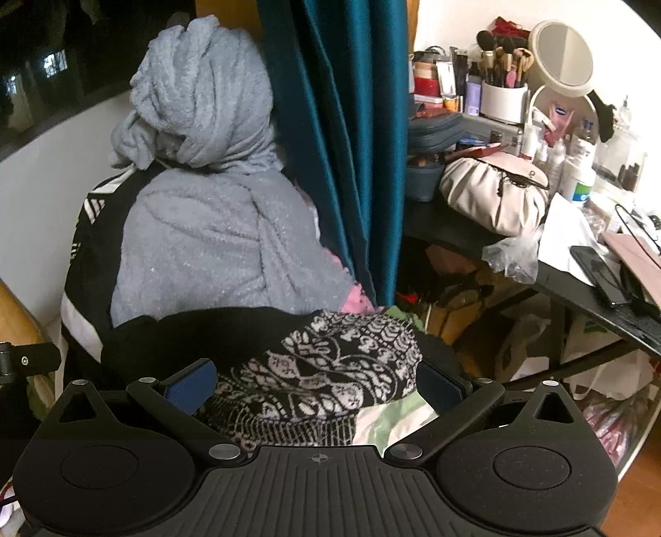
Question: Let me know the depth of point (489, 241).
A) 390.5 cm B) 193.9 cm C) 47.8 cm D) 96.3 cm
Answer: C)

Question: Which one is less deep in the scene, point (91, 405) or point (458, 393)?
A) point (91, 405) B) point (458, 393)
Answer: A)

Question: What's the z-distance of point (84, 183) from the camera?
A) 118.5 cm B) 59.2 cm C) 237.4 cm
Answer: A)

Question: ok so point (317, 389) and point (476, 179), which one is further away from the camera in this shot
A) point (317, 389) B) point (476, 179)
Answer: B)

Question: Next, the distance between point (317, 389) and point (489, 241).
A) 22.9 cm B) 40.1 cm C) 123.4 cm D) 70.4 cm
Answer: B)

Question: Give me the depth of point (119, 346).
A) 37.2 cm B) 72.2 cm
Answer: A)

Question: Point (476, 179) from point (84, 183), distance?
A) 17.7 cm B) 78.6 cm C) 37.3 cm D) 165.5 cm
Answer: D)

